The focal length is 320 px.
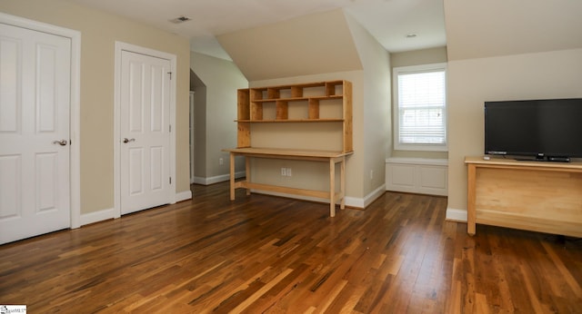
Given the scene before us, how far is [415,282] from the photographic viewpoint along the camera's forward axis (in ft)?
7.55

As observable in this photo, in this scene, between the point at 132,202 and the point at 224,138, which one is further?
the point at 224,138

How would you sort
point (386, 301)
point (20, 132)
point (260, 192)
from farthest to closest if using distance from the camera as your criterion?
point (260, 192)
point (20, 132)
point (386, 301)

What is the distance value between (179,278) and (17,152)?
2195 millimetres

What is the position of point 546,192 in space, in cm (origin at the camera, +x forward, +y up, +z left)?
(330, -37, -262)

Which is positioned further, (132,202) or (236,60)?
(236,60)

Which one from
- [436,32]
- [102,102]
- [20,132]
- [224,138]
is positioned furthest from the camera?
[224,138]

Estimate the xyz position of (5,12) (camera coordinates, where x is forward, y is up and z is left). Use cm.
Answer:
(299, 135, 266)

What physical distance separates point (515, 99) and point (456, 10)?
1183 mm

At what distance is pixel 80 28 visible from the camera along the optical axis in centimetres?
356

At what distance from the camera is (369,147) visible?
4824 millimetres

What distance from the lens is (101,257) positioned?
108 inches

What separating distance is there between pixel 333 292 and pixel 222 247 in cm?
124

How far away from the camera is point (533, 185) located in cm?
336

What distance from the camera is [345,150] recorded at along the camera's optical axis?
14.4 ft

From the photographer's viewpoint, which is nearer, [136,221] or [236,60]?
[136,221]

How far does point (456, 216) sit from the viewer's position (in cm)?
383

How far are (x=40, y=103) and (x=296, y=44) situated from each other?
9.90 feet

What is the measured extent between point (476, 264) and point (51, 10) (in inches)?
185

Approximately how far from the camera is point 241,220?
3.90 metres

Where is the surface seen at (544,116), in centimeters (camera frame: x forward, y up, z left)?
(317, 40, -250)

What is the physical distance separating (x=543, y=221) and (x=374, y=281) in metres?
2.18

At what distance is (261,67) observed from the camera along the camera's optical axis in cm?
507
